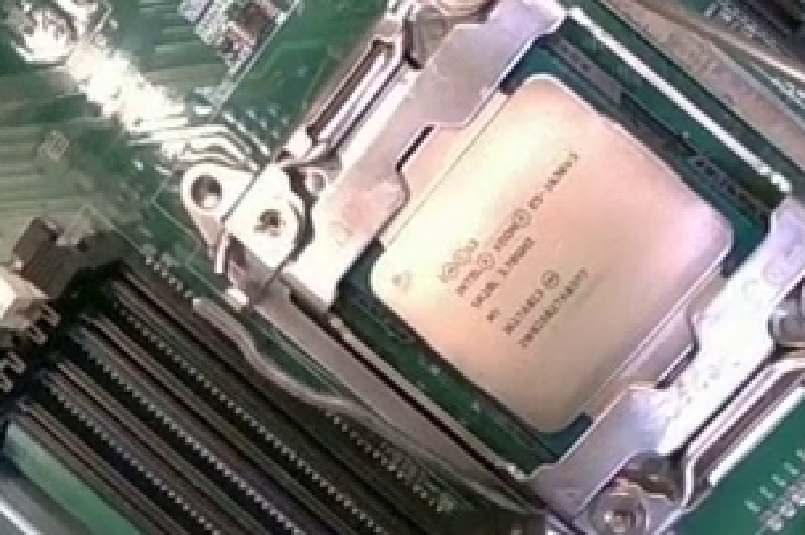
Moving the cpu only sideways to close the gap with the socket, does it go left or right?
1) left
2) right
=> 1
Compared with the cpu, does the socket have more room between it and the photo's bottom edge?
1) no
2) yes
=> 2
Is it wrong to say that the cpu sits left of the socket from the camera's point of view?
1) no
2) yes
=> 2
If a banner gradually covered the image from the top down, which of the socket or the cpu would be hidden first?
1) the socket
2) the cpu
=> 1
